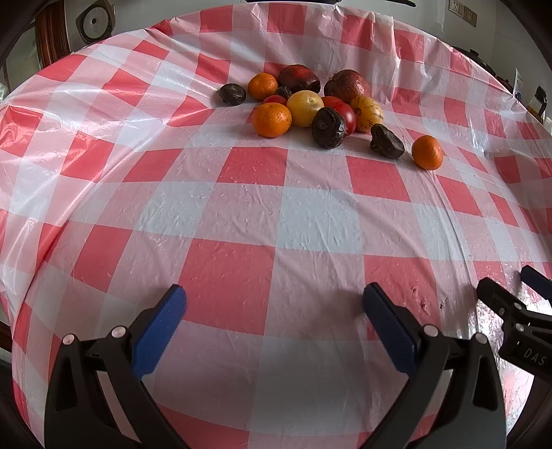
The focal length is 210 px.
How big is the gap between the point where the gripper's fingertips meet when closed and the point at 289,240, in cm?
2.9

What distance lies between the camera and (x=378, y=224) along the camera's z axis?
14.4cm

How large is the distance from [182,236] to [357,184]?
0.474 ft

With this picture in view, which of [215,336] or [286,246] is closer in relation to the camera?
[215,336]

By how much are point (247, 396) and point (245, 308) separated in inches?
1.95

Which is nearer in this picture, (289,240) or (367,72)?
(289,240)

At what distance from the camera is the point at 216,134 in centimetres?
22.1

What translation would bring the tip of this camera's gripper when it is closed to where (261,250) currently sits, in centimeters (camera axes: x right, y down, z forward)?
(-0.9, -2.1, 0.2)

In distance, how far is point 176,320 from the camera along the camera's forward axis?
0.304 ft

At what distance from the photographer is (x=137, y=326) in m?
0.06

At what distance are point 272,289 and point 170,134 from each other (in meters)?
0.23

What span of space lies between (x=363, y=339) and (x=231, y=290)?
3.12 inches

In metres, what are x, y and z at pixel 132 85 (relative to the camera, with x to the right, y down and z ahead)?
(-0.178, -0.177, 0.175)

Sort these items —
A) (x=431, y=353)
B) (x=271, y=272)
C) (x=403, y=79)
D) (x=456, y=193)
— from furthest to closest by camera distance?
(x=403, y=79) → (x=456, y=193) → (x=271, y=272) → (x=431, y=353)

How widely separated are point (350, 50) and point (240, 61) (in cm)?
17.4

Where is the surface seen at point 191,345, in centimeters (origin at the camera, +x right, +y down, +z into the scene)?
(-4.6, 6.4, 9.6)

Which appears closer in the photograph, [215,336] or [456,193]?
[215,336]

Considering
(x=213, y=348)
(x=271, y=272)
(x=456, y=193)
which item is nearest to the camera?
(x=213, y=348)

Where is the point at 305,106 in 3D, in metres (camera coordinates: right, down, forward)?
(0.031, -0.127, 0.197)

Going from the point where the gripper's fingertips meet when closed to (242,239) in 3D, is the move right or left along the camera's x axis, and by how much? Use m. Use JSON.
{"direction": "left", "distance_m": 0.022}

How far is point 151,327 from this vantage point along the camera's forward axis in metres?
0.07

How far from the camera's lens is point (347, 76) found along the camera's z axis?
0.21m

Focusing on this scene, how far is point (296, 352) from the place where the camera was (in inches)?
3.77

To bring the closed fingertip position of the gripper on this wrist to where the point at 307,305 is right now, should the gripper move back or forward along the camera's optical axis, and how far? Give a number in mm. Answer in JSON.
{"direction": "back", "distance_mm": 19}

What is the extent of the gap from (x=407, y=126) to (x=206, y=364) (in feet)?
1.22

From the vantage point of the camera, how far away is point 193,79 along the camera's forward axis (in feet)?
0.80

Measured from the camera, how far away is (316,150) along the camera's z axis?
0.651ft
